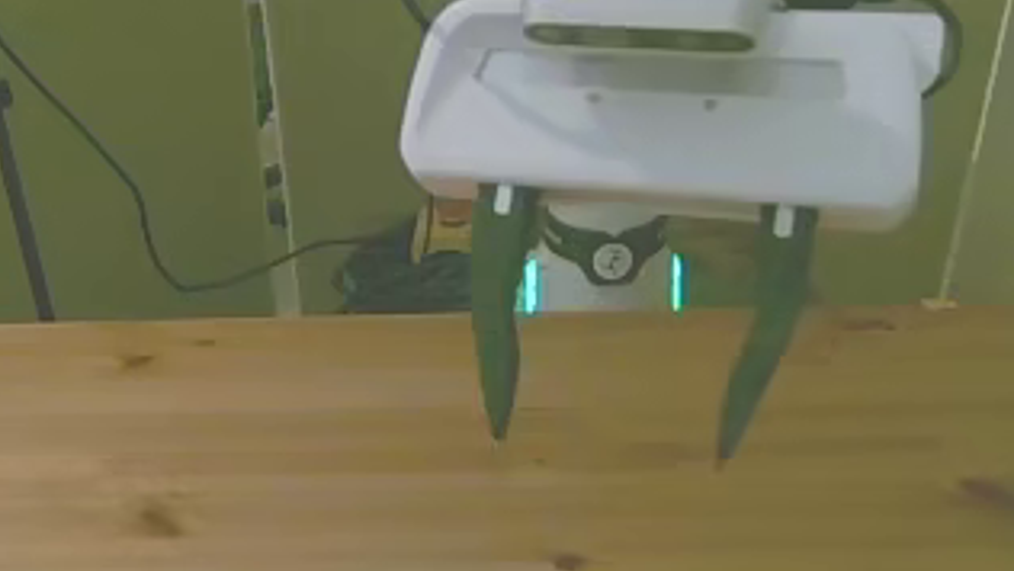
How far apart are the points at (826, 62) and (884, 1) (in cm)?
3.6
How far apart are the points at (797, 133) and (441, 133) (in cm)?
13.7
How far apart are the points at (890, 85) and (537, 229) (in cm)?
13.9
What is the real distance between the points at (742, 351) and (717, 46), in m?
0.12
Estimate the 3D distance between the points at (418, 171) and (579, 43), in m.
0.08
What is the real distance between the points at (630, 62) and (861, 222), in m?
0.11
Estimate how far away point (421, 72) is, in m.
0.50
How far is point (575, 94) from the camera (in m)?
0.48
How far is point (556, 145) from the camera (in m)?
0.48
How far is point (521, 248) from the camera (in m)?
0.49
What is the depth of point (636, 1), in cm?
46.8
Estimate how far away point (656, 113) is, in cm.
47.2
